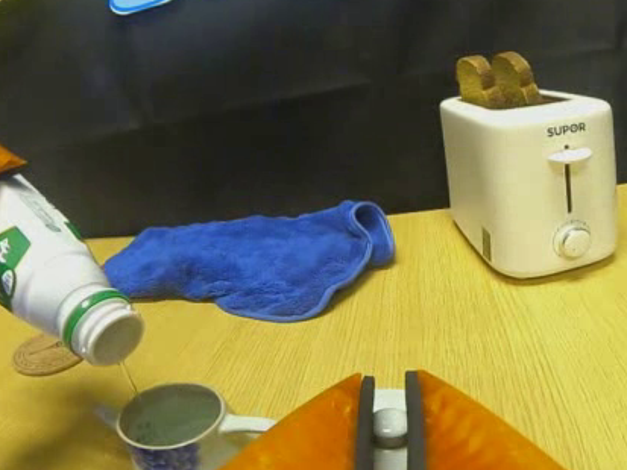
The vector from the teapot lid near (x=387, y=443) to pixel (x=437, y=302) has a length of 31.7 centimeters.
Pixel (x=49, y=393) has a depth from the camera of 34.8 centimeters.
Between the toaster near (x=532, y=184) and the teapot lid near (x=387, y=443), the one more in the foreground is the teapot lid.
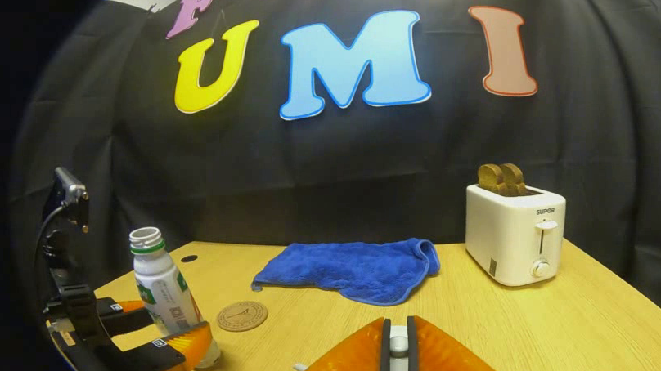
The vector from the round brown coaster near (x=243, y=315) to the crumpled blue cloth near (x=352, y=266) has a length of 23.3 centimeters.
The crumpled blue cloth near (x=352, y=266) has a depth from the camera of 48.0 centimeters.
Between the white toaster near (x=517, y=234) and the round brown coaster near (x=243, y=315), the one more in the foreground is the white toaster.
